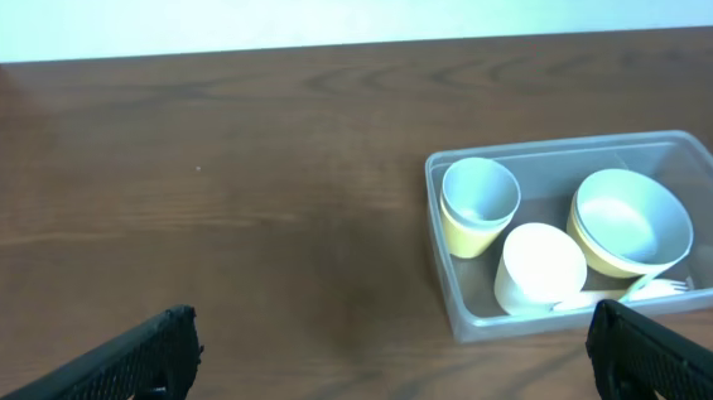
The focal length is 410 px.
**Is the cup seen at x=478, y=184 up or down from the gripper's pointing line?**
down

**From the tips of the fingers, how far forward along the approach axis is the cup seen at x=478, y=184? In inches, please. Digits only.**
12.2

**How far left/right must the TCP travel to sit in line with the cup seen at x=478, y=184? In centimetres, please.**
right by 9.7

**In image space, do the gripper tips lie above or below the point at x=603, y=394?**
above

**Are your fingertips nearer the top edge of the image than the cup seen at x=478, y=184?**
no

